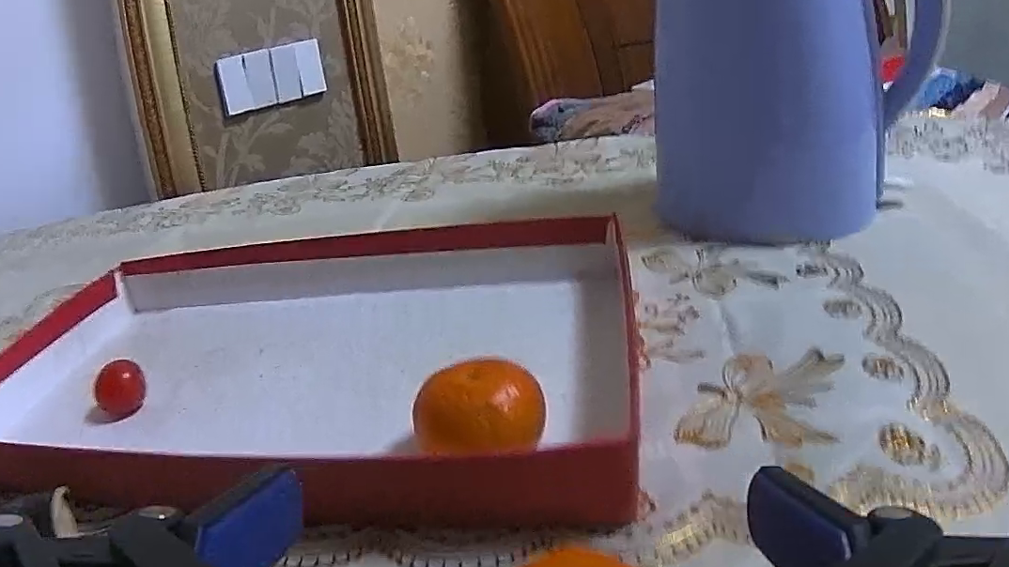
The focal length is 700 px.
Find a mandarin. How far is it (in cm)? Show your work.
Location: (478, 406)
Endpoints: (412, 409), (545, 403)
Size in pixels = sqrt((545 - 412)^2 + (409 - 403)^2) = 133 px
Physical size ≈ 4.4 cm
Distance from the camera = focal length * physical size / size in pixels = 700 * 4.4 / 133 = 23.2 cm
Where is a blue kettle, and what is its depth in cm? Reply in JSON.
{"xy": [769, 53], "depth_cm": 36.0}
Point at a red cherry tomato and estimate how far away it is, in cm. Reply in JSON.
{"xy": [120, 386], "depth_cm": 28.7}
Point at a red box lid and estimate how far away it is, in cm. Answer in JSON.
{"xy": [450, 485], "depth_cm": 19.8}
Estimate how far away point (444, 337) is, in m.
0.33
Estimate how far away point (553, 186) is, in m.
0.54
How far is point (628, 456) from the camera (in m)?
0.19
